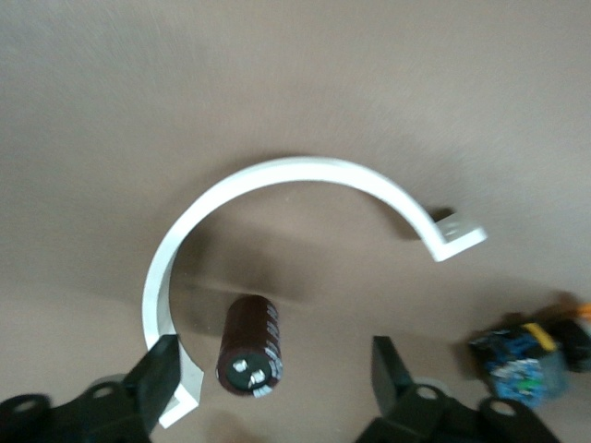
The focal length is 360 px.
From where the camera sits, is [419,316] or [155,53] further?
[419,316]

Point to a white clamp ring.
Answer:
[276, 181]

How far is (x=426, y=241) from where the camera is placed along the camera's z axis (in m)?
0.161

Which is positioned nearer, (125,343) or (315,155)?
(315,155)

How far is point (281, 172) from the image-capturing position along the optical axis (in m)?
0.157

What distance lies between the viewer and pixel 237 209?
180 millimetres

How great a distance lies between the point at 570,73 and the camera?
17.3 centimetres

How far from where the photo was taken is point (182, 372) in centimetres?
18.8

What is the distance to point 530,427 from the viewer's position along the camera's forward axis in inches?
3.64

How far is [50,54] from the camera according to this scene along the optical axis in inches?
6.09

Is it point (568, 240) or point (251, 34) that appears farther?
point (568, 240)

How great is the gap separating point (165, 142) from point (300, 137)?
6.4 centimetres

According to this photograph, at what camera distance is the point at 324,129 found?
0.172 meters

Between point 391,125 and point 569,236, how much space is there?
0.122 meters

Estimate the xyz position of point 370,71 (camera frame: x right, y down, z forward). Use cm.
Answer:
(3.4, -7.2, 16.6)

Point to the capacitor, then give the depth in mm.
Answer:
[250,346], 154 mm

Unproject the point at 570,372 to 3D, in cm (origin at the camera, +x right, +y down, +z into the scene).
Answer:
(17.5, 9.5, 22.9)

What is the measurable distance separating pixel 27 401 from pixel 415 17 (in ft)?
0.665

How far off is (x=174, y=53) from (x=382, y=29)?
0.309ft
